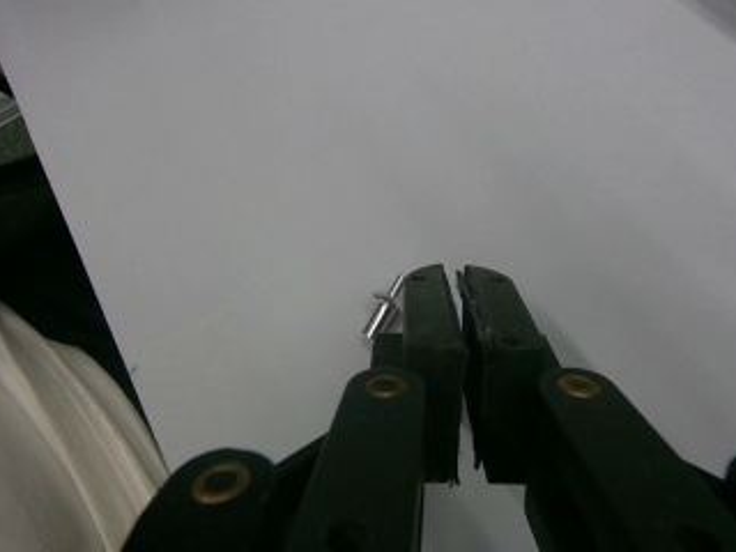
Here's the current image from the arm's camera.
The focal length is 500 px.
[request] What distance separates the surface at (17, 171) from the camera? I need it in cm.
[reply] 22.5 centimeters
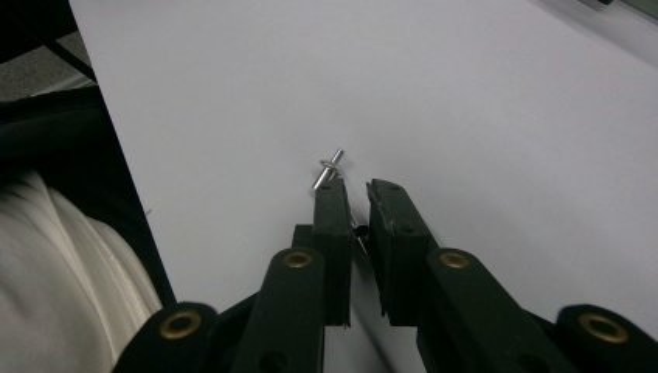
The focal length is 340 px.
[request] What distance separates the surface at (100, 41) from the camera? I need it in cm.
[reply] 18.1 centimeters
